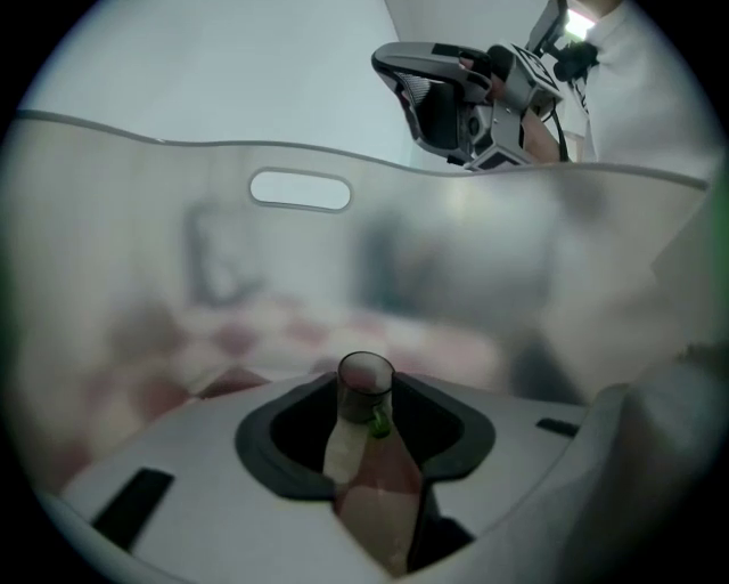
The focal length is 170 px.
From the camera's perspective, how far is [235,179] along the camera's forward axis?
108 millimetres

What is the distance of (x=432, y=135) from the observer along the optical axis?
0.430ft

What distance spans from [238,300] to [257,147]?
0.135 metres

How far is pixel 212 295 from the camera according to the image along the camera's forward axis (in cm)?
13.1

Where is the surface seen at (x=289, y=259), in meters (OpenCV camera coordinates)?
(-0.064, -0.027, 0.143)

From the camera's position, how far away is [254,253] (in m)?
0.133

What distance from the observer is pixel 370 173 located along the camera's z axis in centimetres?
13.5

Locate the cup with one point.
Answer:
(367, 387)

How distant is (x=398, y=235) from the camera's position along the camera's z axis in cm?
15.8

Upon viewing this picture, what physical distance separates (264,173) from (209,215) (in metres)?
0.059

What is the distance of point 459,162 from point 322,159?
0.145 metres

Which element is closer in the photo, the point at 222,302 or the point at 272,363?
the point at 222,302

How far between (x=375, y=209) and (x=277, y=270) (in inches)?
4.05

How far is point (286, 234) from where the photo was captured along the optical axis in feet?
0.444

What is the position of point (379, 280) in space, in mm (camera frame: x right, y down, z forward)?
(17, -11, 167)

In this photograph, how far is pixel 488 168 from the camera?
0.428 ft

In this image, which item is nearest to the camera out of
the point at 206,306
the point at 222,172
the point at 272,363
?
the point at 222,172

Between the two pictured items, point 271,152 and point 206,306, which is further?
point 206,306
